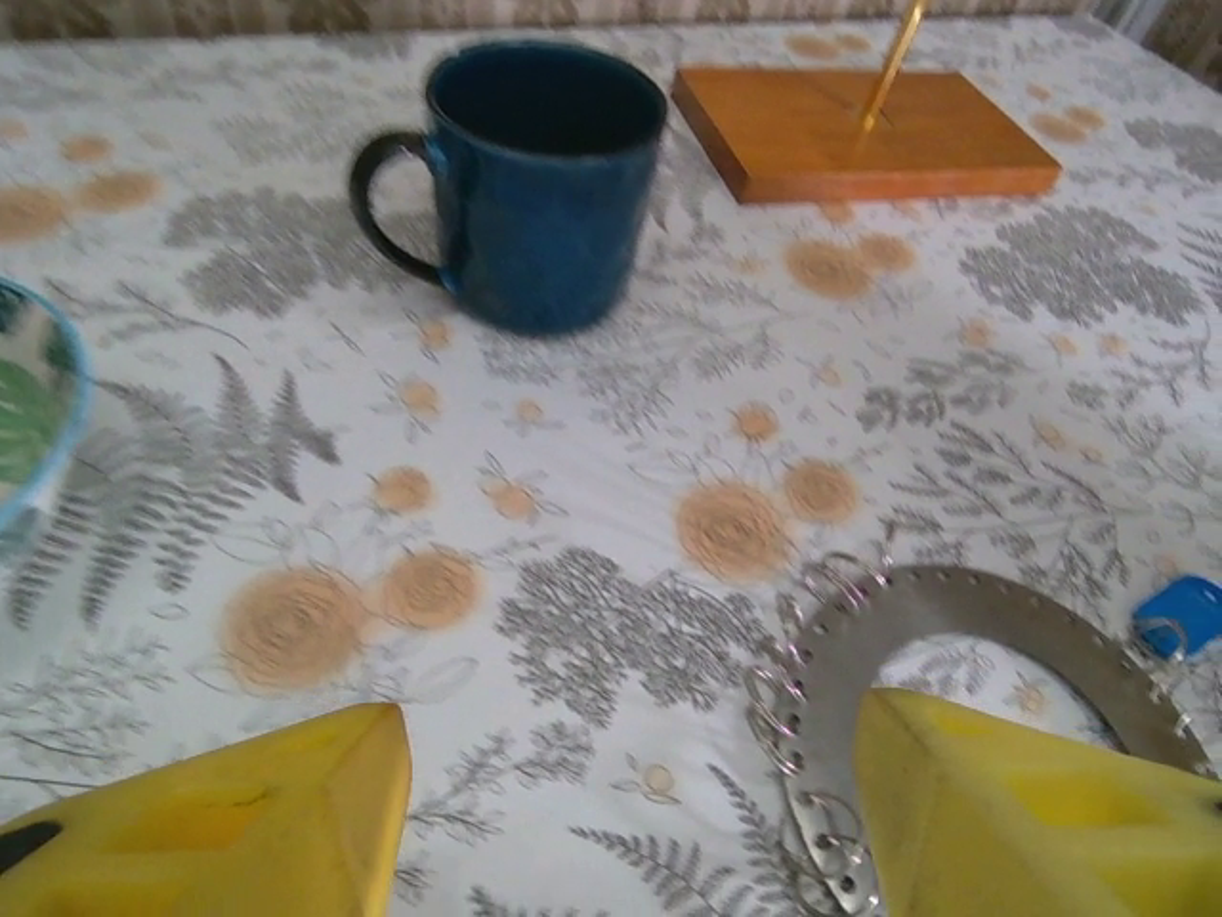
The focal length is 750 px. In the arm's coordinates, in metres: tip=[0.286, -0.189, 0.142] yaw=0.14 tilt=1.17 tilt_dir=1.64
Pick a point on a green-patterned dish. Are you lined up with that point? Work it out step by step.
Green-patterned dish: at (44, 363)
Where the gripper would land if lowered straight down: (554, 915)
Error right in the picture ≈ -0.162 m
Error up in the picture ≈ 0.131 m
Picture right, in the arm's axes = (cos(yaw), sin(yaw)) = (cos(0.14), sin(0.14)) = (0.990, 0.140)
Picture up, in the arm's axes = (-sin(yaw), cos(yaw)) = (-0.140, 0.990)
Move = error right × picture right + error up × picture up = -0.162 × (0.990, 0.140) + 0.131 × (-0.140, 0.990) = (-0.179, 0.107) m
Goal = tip + move = (0.286, -0.189) + (-0.179, 0.107) = (0.107, -0.082) m
Length of the move = √((-0.179)² + 0.107²) = 0.209 m
Lined up (within 0.02 m)? 0.209 ≥ 0.02, so no
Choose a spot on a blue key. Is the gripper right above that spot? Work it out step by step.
Blue key: at (1180, 619)
Where the gripper would land if lowered straight down: (554, 915)
Error right in the picture ≈ 0.214 m
Error up in the picture ≈ 0.091 m
Picture right, in the arm's axes = (cos(yaw), sin(yaw)) = (cos(0.14), sin(0.14)) = (0.990, 0.140)
Picture up, in the arm's axes = (-sin(yaw), cos(yaw)) = (-0.140, 0.990)
Move = error right × picture right + error up × picture up = 0.214 × (0.990, 0.140) + 0.091 × (-0.140, 0.990) = (0.199, 0.120) m
Goal = tip + move = (0.286, -0.189) + (0.199, 0.120) = (0.485, -0.069) m
Length of the move = √(0.199² + 0.120²) = 0.232 m
Lined up (within 0.02 m)? 0.232 ≥ 0.02, so no
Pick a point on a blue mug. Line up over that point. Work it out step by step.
Blue mug: at (575, 104)
Where the gripper would land if lowered straight down: (554, 915)
Error right in the picture ≈ -0.012 m (as if seen from straight overhead; perspective puts the point's pixel right of the landing spot)
Error up in the picture ≈ 0.273 m
Picture right, in the arm's axes = (cos(yaw), sin(yaw)) = (cos(0.14), sin(0.14)) = (0.990, 0.140)
Picture up, in the arm's axes = (-sin(yaw), cos(yaw)) = (-0.140, 0.990)
Move = error right × picture right + error up × picture up = -0.012 × (0.990, 0.140) + 0.273 × (-0.140, 0.990) = (-0.050, 0.269) m
Goal = tip + move = (0.286, -0.189) + (-0.050, 0.269) = (0.236, 0.080) m
Length of the move = √((-0.050)² + 0.269²) = 0.274 m
Lined up already (within 0.02 m)? 0.274 ≥ 0.02, so no
